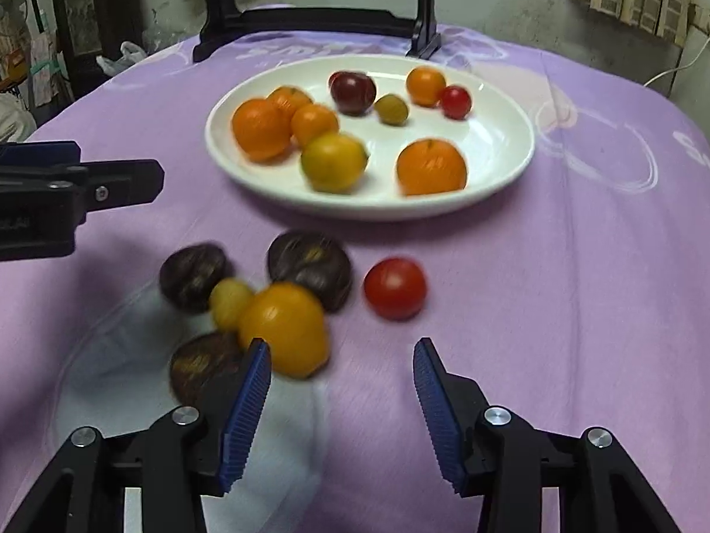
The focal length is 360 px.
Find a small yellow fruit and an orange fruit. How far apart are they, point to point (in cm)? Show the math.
Small yellow fruit: pixel (232, 294), depth ≈ 16.3 cm
Orange fruit: pixel (430, 167), depth ≈ 19.7 cm
Gap in the image plane ≈ 12.2 cm
Depth gap = 19.7 - 16.3 = 3.4 cm
Straight-line distance = √(gap in the image plane² + depth gap²) = √(12.2² + 3.4²) = 12.7 cm
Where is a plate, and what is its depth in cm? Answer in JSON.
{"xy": [495, 140], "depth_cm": 26.4}
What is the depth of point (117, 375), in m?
0.154
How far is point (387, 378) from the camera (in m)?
0.156
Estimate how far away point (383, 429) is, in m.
0.140
